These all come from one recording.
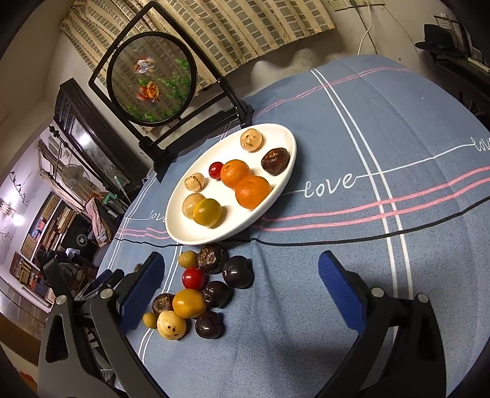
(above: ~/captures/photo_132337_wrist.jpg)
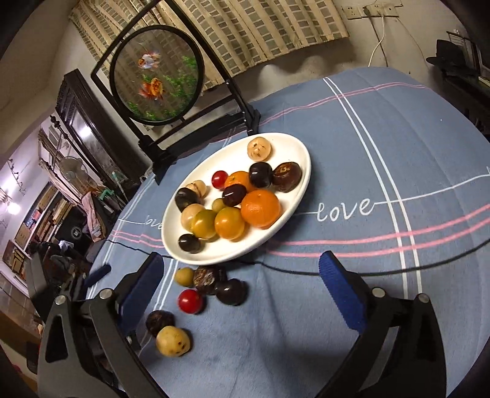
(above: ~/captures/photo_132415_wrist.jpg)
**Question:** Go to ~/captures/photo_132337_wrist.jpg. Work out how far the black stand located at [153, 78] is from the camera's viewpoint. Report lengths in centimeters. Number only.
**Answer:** 39.5

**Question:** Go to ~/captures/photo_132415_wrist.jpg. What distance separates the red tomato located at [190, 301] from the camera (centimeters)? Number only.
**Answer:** 18.5

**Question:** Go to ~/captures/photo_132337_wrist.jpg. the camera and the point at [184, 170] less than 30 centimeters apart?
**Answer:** No.

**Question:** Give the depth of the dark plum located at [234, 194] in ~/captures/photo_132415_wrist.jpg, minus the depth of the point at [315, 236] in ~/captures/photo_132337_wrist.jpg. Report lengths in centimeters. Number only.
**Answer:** 4.7

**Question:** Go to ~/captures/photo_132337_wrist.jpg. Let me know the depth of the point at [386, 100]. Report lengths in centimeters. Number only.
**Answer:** 20.7

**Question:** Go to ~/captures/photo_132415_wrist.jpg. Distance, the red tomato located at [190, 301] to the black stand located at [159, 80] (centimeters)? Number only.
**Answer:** 49.9

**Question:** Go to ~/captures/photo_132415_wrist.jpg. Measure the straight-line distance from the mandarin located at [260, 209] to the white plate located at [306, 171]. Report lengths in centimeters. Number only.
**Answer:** 6.8

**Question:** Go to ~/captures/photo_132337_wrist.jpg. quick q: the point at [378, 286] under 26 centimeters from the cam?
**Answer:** Yes.

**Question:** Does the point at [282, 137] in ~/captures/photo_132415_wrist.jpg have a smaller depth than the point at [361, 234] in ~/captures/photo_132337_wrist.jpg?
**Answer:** No.

